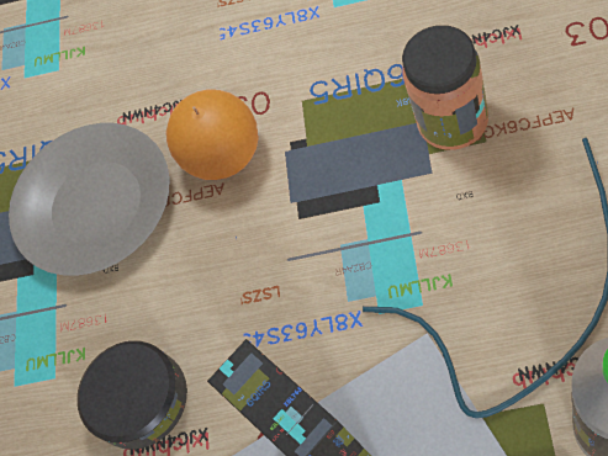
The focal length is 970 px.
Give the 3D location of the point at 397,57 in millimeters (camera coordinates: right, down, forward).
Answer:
(89, -163, 924)

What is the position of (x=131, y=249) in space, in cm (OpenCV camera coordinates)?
(-15.3, 1.9, 88.7)

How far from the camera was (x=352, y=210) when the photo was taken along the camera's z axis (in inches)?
34.22

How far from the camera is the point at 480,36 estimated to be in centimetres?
91.0

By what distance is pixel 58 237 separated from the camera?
929 mm

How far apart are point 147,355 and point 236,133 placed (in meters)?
0.204

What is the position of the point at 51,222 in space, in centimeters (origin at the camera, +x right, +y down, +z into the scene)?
(-23.5, -0.6, 93.8)

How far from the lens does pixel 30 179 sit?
0.950 metres

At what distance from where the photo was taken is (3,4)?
107.6 cm

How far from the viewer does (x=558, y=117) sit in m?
0.855

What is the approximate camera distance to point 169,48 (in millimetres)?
995

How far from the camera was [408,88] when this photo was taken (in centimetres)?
80.0

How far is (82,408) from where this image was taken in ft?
2.683
